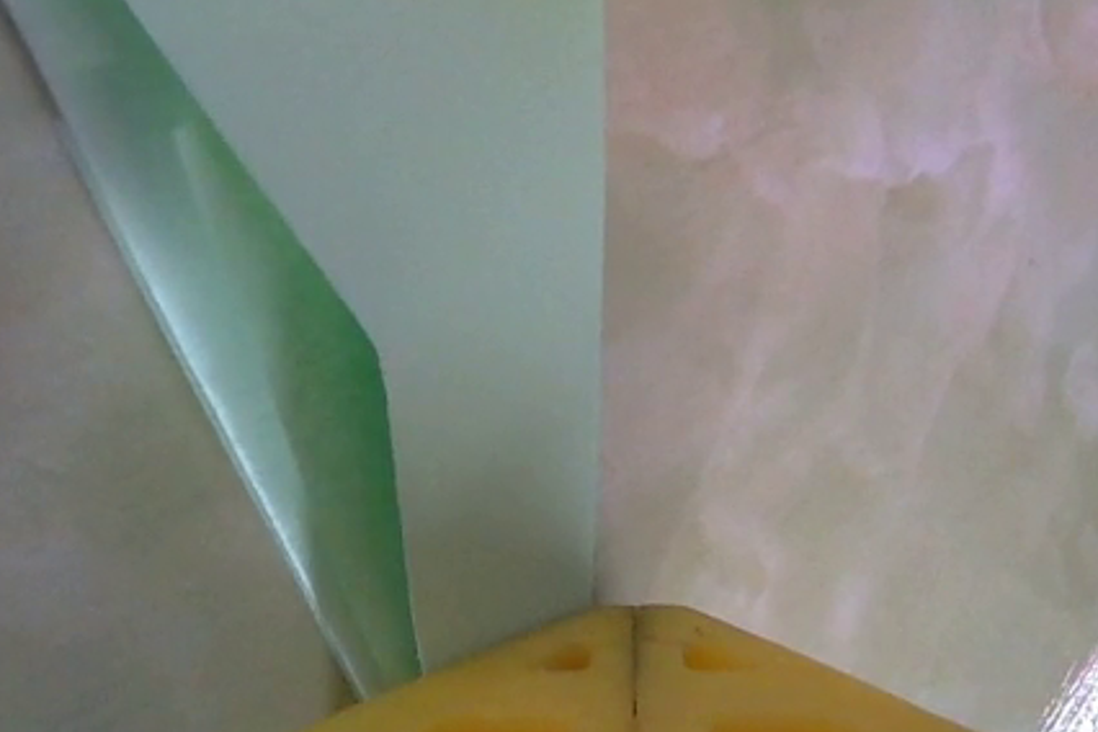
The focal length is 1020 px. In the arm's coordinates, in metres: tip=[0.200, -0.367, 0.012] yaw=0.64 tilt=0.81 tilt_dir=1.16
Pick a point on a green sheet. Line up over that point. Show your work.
Green sheet: pixel (447, 50)
Going straight down, the gripper lands at: (628, 593)
Gap right in the image ≈ -0.020 m
Gap up in the image ≈ 0.049 m
Image right, in the arm's axes = (cos(yaw), sin(yaw)) = (cos(0.64), sin(0.64)) = (0.802, 0.597)
Image up, in the arm's axes = (-sin(yaw), cos(yaw)) = (-0.597, 0.802)
Move = gap right * image right + gap up * image up = -0.020 * (0.802, 0.597) + 0.049 * (-0.597, 0.802) = (-0.045, 0.027) m
Goal = tip + move = (0.200, -0.367) + (-0.045, 0.027) = (0.155, -0.340) m
Distance to move = sqrt((-0.045)^2 + 0.027^2) = 0.052 m
Lined up to begin with (within 0.02 m)? 0.052 >= 0.02, so no
